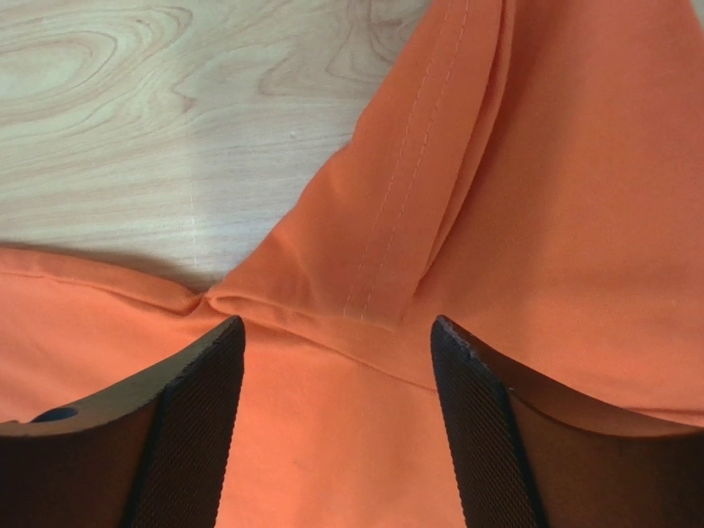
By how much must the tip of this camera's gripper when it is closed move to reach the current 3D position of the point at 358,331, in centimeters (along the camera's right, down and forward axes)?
(0.6, 0.9, 3.2)

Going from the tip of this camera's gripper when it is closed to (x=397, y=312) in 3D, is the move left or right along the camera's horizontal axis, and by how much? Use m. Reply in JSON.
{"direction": "right", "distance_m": 0.020}

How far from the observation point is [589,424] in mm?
62

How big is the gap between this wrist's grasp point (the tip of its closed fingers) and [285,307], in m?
0.04

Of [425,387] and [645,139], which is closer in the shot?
[645,139]

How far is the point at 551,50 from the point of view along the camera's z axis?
5.20 inches

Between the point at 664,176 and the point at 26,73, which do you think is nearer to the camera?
the point at 664,176

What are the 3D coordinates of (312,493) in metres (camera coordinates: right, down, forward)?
(-0.019, 0.110, 0.226)

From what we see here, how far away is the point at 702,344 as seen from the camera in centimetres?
15.3

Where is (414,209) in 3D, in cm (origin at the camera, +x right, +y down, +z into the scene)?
(2.0, -1.8, 15.5)

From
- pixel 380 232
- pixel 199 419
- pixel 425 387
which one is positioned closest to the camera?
pixel 199 419

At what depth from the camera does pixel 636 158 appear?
0.14 metres

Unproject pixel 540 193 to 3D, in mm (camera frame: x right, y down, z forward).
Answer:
(58, -22, 148)

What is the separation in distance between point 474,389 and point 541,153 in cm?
8.0

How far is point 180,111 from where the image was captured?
6.60 inches

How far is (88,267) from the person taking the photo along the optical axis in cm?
20.7

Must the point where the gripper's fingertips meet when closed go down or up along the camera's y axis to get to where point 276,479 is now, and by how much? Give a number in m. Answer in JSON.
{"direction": "down", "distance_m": 0.088}

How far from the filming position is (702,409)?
16.1cm

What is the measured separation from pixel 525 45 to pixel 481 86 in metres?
0.02

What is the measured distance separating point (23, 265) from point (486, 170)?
0.21 m

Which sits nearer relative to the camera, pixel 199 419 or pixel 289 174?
pixel 199 419

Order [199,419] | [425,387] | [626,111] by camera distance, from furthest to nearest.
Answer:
[425,387]
[626,111]
[199,419]

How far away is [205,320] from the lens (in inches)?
7.77

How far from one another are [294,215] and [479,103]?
0.07m

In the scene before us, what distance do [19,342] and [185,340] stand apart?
0.339ft

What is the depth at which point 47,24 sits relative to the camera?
0.549 feet

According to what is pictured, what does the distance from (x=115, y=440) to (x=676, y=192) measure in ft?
0.50
